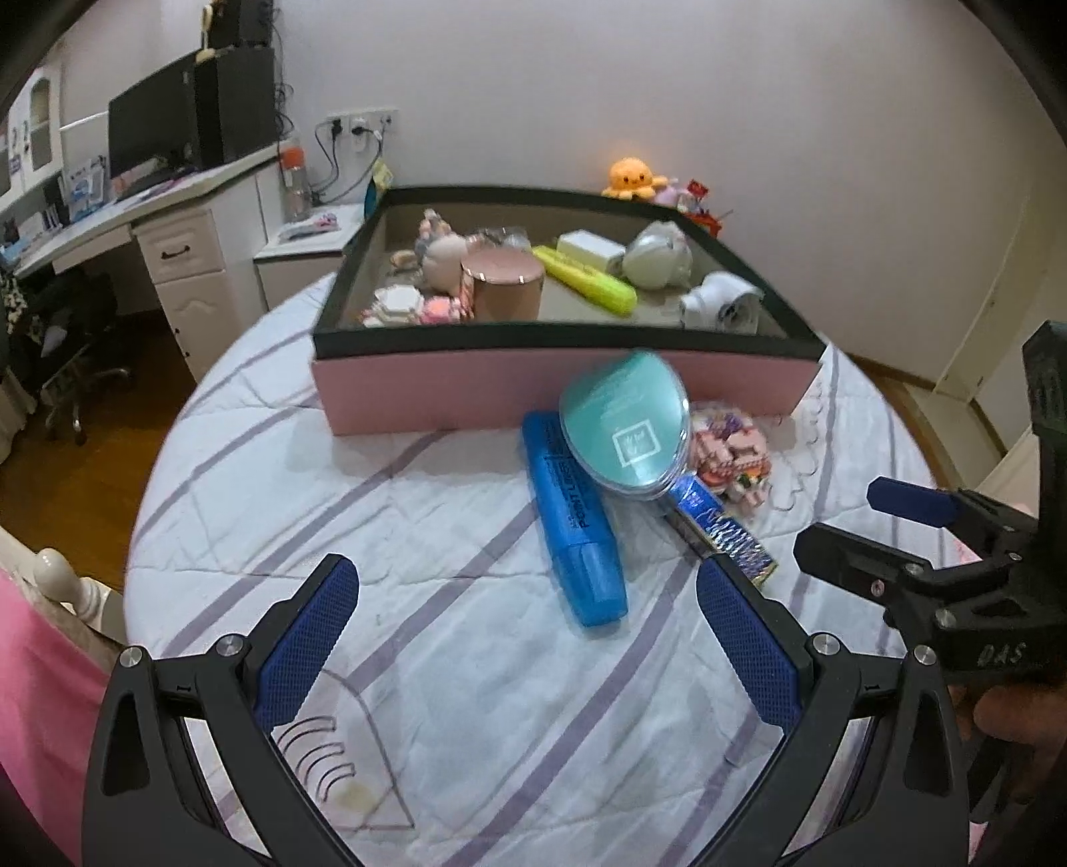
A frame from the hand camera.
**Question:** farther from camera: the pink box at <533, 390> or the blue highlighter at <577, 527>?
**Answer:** The pink box is more distant.

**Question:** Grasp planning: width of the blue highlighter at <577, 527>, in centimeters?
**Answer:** Probably around 2.6 cm.

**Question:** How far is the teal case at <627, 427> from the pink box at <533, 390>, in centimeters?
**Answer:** It comes to 5.1 cm.

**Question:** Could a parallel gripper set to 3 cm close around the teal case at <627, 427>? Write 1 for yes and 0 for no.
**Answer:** 0

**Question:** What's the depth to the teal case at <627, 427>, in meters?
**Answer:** 0.156 m, roughly.

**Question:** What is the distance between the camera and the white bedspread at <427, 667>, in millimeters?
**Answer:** The camera is 122 mm from the white bedspread at <427, 667>.

